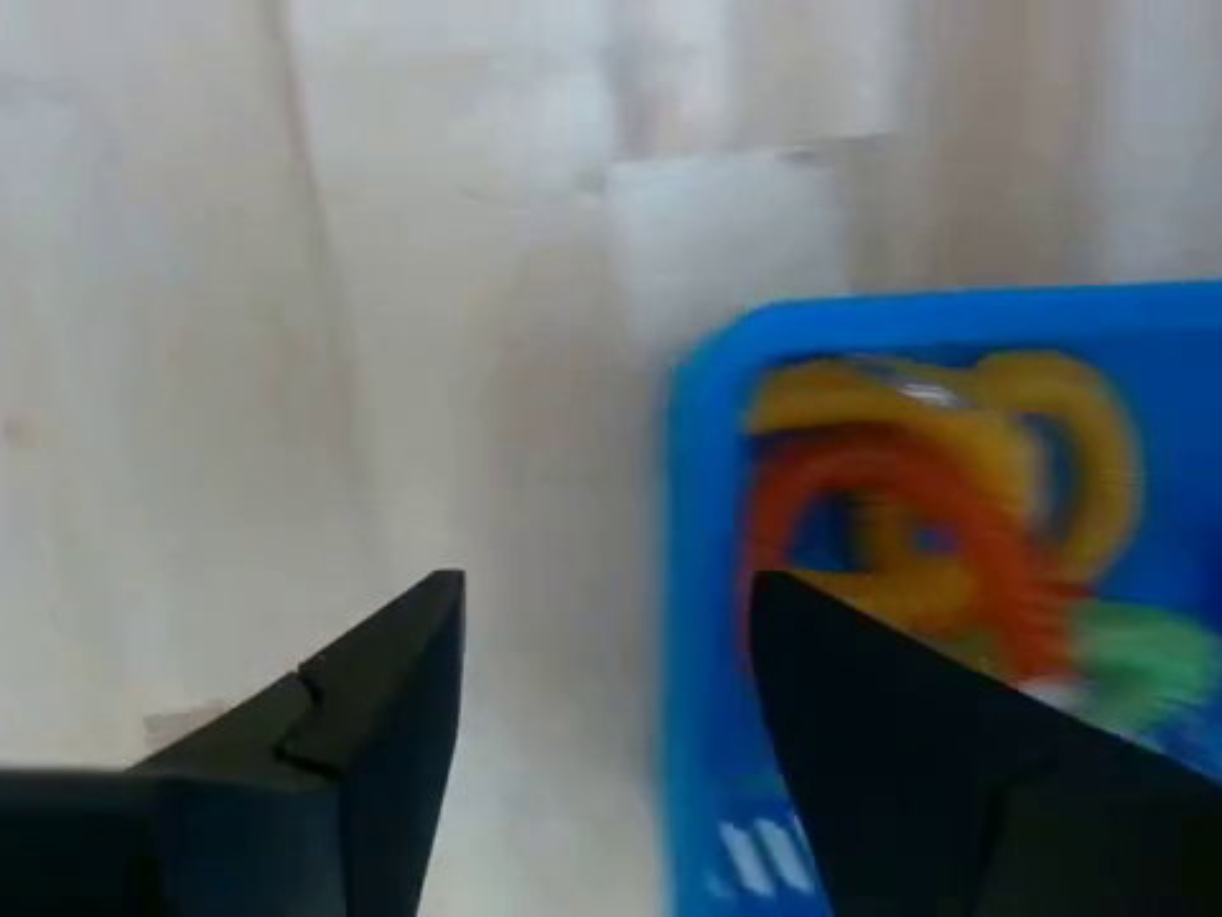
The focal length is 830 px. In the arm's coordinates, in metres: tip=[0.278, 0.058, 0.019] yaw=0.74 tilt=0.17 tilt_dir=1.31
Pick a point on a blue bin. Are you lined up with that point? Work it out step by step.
Blue bin: pixel (1218, 355)
Going straight down, the gripper lands at: (567, 525)
Gap right in the image ≈ 0.114 m
Gap up in the image ≈ 0.027 m
Image right, in the arm's axes = (cos(yaw), sin(yaw)) = (cos(0.74), sin(0.74)) = (0.738, 0.674)
Image up, in the arm's axes = (-sin(yaw), cos(yaw)) = (-0.674, 0.738)
Move = gap right * image right + gap up * image up = 0.114 * (0.738, 0.674) + 0.027 * (-0.674, 0.738) = (0.066, 0.097) m
Target = tip + move = (0.278, 0.058) + (0.066, 0.097) = (0.344, 0.155) m
Distance to move = sqrt(0.066^2 + 0.097^2) = 0.117 m
Lined up (within 0.02 m)? 0.117 >= 0.02, so no
